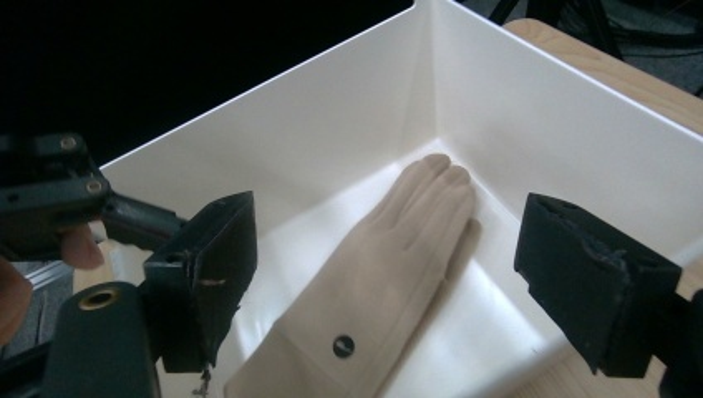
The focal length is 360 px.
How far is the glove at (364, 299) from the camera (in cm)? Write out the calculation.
Actual span ~ 8.2 cm
Opposite edges: (323, 266), (411, 337)
Span in pixels = sqrt((411 - 323)**2 + (337 - 266)**2) = 113 px
Depth = focal length * actual span / span in pixels = 360 * 8.2 / 113 = 26.1 cm
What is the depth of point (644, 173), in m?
0.165
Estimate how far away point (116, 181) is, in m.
0.239
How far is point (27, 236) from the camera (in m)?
0.126
